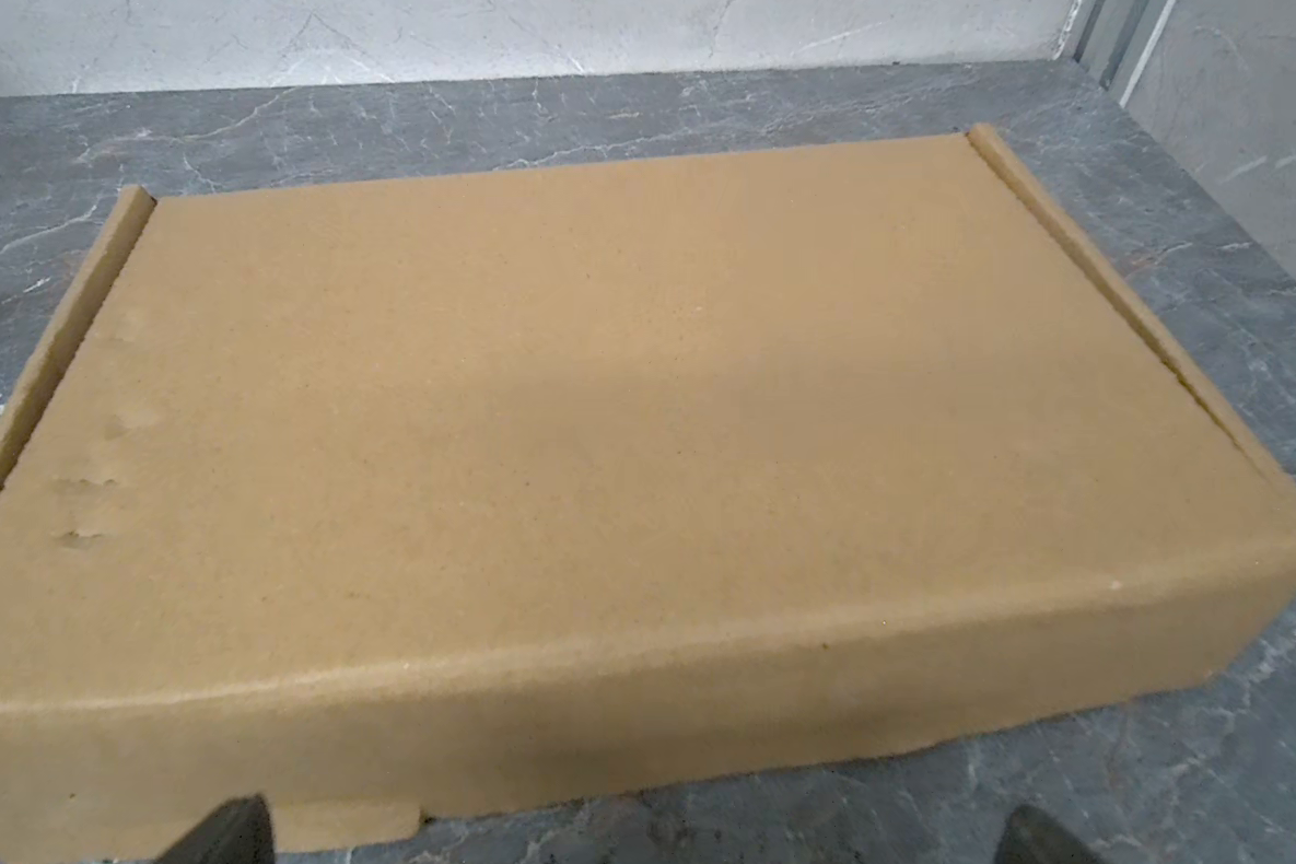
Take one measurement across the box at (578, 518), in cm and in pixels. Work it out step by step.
Real span ≈ 16.7 cm
Edges: (554, 168), (598, 793)
Span in the image = √((598 - 554)² + (793 - 168)²) = 627 px
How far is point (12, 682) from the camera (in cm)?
12.8
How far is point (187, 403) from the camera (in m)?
0.17
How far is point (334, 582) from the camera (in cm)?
14.0
